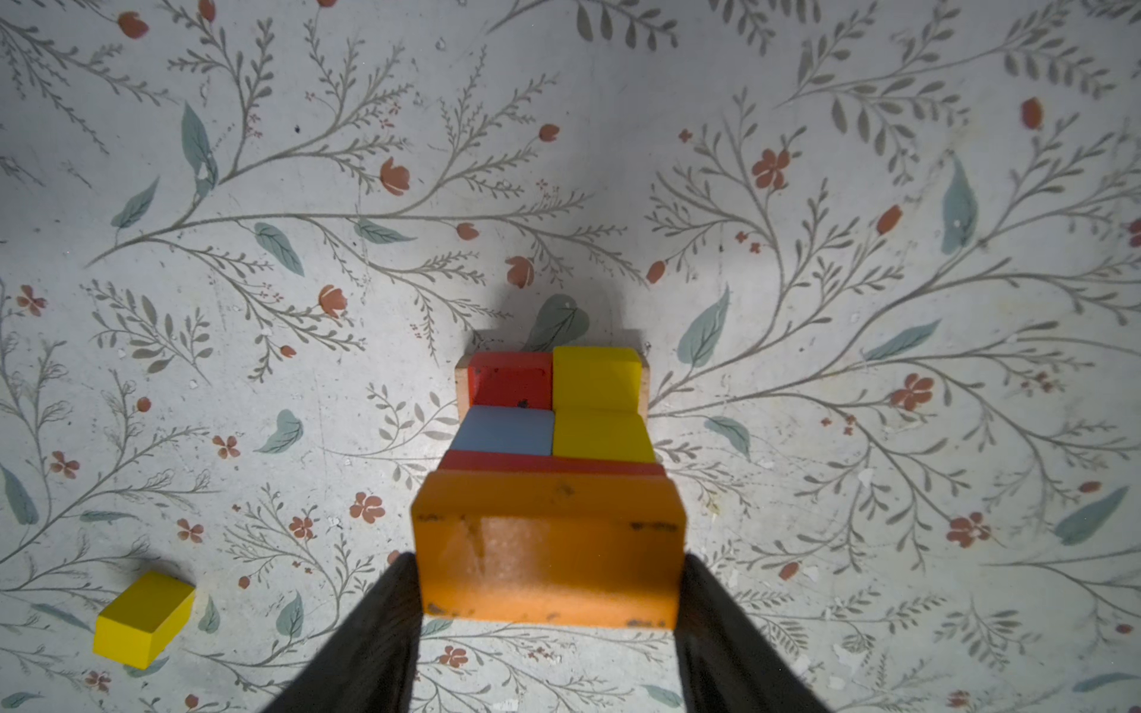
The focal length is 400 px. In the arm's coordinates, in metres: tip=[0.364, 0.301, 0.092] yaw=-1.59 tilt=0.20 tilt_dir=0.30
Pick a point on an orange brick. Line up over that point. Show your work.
Orange brick: at (551, 551)
Spot straight below the gripper: (545, 576)
Error right in the image ≈ 0.001 m
Error up in the image ≈ 0.011 m
Image right, in the arm's axes = (cos(yaw), sin(yaw)) = (cos(-1.59), sin(-1.59)) = (-0.019, -1.000)
Image up, in the arm's axes = (-sin(yaw), cos(yaw)) = (1.000, -0.019)
Move = error right × image right + error up × image up = 0.001 × (-0.019, -1.000) + 0.011 × (1.000, -0.019) = (0.011, -0.001) m
Goal = tip + move = (0.364, 0.301) + (0.011, -0.001) = (0.375, 0.300) m
Distance to move = √(0.011² + (-0.001)²) = 0.011 m
Lined up before moving (within 0.02 m)? 0.011 < 0.02, so yes
